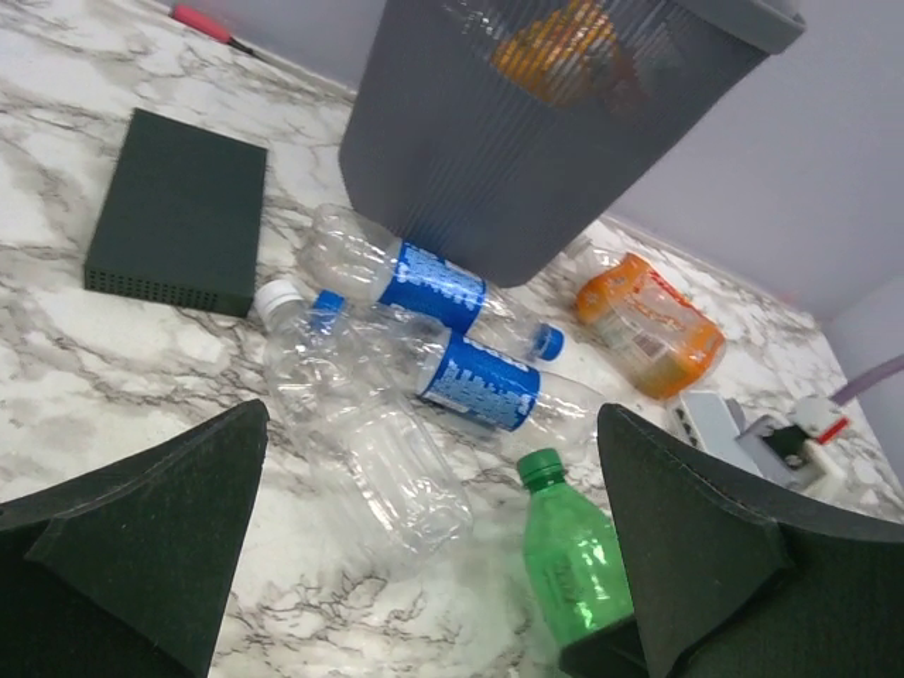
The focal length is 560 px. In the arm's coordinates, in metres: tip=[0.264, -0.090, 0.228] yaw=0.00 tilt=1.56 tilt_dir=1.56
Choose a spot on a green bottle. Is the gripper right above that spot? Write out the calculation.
Green bottle: pixel (572, 554)
Going straight down, the gripper lands at: (254, 603)
Offset right in the image ≈ 0.157 m
Offset up in the image ≈ 0.028 m
Image right, in the arm's axes = (cos(yaw), sin(yaw)) = (cos(0.00), sin(0.00)) = (1.000, 0.000)
Image up, in the arm's axes = (-sin(yaw), cos(yaw)) = (0.000, 1.000)
Move = offset right × image right + offset up × image up = 0.157 × (1.000, 0.000) + 0.028 × (0.000, 1.000) = (0.157, 0.028) m
New position = tip + move = (0.264, -0.090) + (0.157, 0.028) = (0.421, -0.062) m
Distance to move = √(0.157² + 0.028²) = 0.159 m
Lined up (within 0.02 m)? 0.159 ≥ 0.02, so no
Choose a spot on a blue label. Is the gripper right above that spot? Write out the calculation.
Blue label: pixel (478, 382)
Going straight down, the gripper lands at: (254, 603)
Offset right in the image ≈ 0.111 m
Offset up in the image ≈ 0.148 m
Image right, in the arm's axes = (cos(yaw), sin(yaw)) = (cos(0.00), sin(0.00)) = (1.000, 0.000)
Image up, in the arm's axes = (-sin(yaw), cos(yaw)) = (0.000, 1.000)
Move = offset right × image right + offset up × image up = 0.111 × (1.000, 0.000) + 0.148 × (0.000, 1.000) = (0.111, 0.148) m
New position = tip + move = (0.264, -0.090) + (0.111, 0.148) = (0.375, 0.058) m
Distance to move = √(0.111² + 0.148²) = 0.185 m
Lined up (within 0.02 m)? 0.185 ≥ 0.02, so no
